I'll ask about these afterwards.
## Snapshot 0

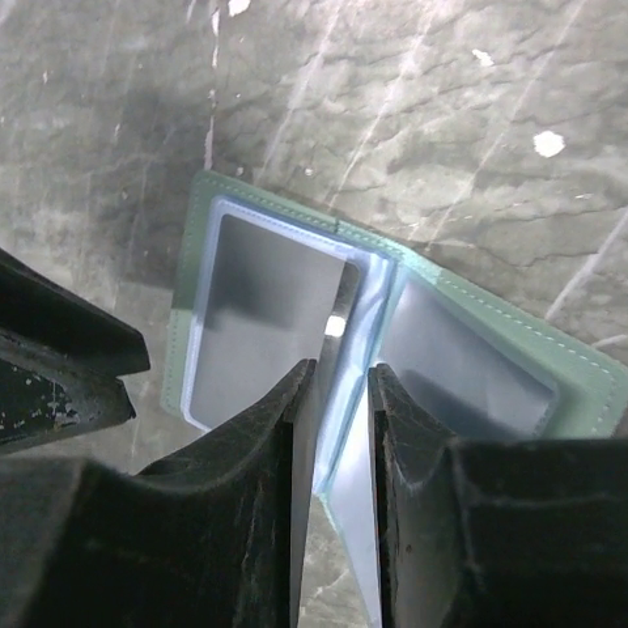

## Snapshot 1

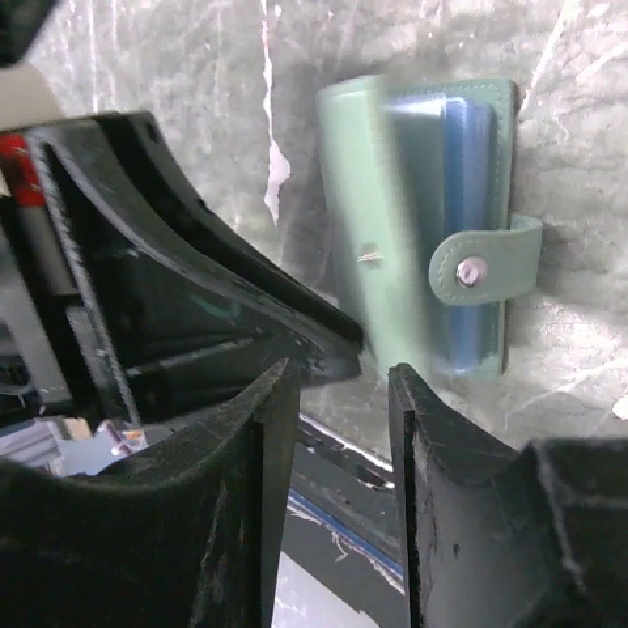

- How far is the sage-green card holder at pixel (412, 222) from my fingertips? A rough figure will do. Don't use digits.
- Two inches.
